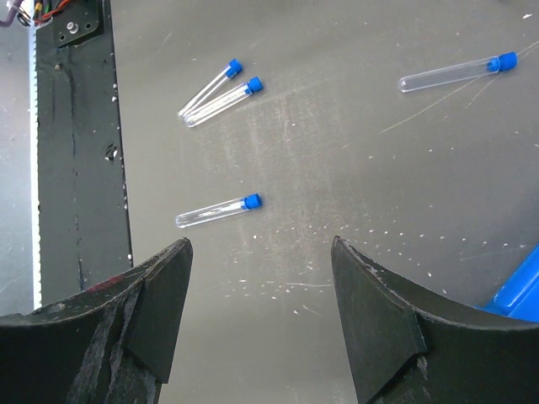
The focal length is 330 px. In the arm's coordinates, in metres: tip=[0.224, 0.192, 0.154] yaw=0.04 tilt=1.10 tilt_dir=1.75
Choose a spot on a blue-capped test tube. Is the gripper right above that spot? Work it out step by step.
Blue-capped test tube: pixel (474, 69)
Spot straight below the gripper: (306, 261)
Error right in the picture ≈ 0.145 m
Error up in the picture ≈ 0.157 m
Picture right, in the arm's axes = (cos(yaw), sin(yaw)) = (cos(0.04), sin(0.04)) = (0.999, 0.040)
Picture up, in the arm's axes = (-sin(yaw), cos(yaw)) = (-0.040, 0.999)
Move = error right × picture right + error up × picture up = 0.145 × (0.999, 0.040) + 0.157 × (-0.040, 0.999) = (0.139, 0.163) m
Goal = tip + move = (0.224, 0.192) + (0.139, 0.163) = (0.363, 0.355) m
Distance to move = √(0.139² + 0.163²) = 0.214 m
Lined up (within 0.02 m)? 0.214 ≥ 0.02, so no
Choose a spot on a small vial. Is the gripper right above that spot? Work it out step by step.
Small vial: pixel (240, 205)
Spot straight below the gripper: (306, 261)
Error right in the picture ≈ -0.062 m
Error up in the picture ≈ 0.052 m
Picture right, in the arm's axes = (cos(yaw), sin(yaw)) = (cos(0.04), sin(0.04)) = (0.999, 0.040)
Picture up, in the arm's axes = (-sin(yaw), cos(yaw)) = (-0.040, 0.999)
Move = error right × picture right + error up × picture up = -0.062 × (0.999, 0.040) + 0.052 × (-0.040, 0.999) = (-0.064, 0.049) m
Goal = tip + move = (0.224, 0.192) + (-0.064, 0.049) = (0.160, 0.241) m
Distance to move = √((-0.064)² + 0.049²) = 0.081 m
Lined up (within 0.02 m)? 0.081 ≥ 0.02, so no
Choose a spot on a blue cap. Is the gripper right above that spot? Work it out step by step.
Blue cap: pixel (234, 66)
Spot straight below the gripper: (306, 261)
Error right in the picture ≈ -0.067 m
Error up in the picture ≈ 0.192 m
Picture right, in the arm's axes = (cos(yaw), sin(yaw)) = (cos(0.04), sin(0.04)) = (0.999, 0.040)
Picture up, in the arm's axes = (-sin(yaw), cos(yaw)) = (-0.040, 0.999)
Move = error right × picture right + error up × picture up = -0.067 × (0.999, 0.040) + 0.192 × (-0.040, 0.999) = (-0.075, 0.189) m
Goal = tip + move = (0.224, 0.192) + (-0.075, 0.189) = (0.149, 0.381) m
Distance to move = √((-0.075)² + 0.189²) = 0.203 m
Lined up (within 0.02 m)? 0.203 ≥ 0.02, so no
